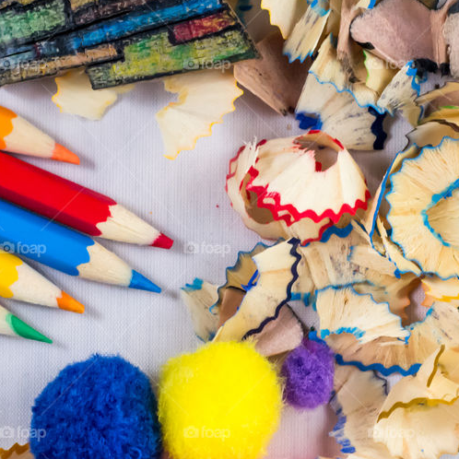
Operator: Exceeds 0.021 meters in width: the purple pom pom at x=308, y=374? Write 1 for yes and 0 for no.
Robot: 0
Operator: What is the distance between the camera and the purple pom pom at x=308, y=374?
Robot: The camera is 19.3 centimeters from the purple pom pom at x=308, y=374.
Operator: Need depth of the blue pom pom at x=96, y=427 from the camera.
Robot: 18.1 centimeters, roughly.
